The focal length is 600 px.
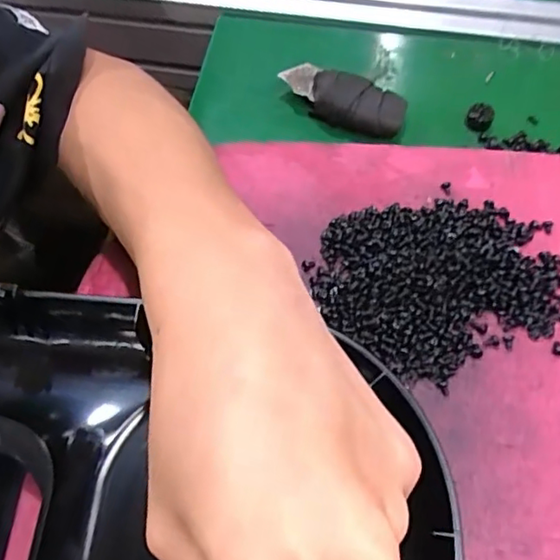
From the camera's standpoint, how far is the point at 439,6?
0.389 metres

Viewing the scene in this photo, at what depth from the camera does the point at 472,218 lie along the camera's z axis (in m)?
0.291

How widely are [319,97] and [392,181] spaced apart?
0.065m

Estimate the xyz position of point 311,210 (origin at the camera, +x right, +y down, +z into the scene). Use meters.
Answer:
(0.016, -0.035, 0.301)

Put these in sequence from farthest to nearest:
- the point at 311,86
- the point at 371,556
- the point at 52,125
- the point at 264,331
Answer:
the point at 311,86 → the point at 52,125 → the point at 264,331 → the point at 371,556

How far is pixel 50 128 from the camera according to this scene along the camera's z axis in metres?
0.296

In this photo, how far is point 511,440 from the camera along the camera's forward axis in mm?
256

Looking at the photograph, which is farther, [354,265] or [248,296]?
[354,265]

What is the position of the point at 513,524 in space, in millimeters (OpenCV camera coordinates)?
(89, 93, 242)

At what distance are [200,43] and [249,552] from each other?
1.196 feet

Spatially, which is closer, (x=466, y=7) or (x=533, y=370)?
(x=533, y=370)

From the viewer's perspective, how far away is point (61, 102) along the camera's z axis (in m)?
0.292

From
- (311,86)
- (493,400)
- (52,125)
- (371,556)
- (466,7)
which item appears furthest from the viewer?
(466,7)

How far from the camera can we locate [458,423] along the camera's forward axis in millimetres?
259

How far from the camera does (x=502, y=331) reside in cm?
27.6

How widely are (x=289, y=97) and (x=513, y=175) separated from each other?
5.17 inches

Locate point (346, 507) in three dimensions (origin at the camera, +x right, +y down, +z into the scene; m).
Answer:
(0.017, 0.057, 0.157)

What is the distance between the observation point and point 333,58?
1.231ft

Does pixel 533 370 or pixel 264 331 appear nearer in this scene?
pixel 264 331

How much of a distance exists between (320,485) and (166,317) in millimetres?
66

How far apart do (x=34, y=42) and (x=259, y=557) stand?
277 millimetres

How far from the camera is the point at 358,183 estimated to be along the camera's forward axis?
1.014ft

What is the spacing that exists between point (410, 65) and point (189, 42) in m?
0.163
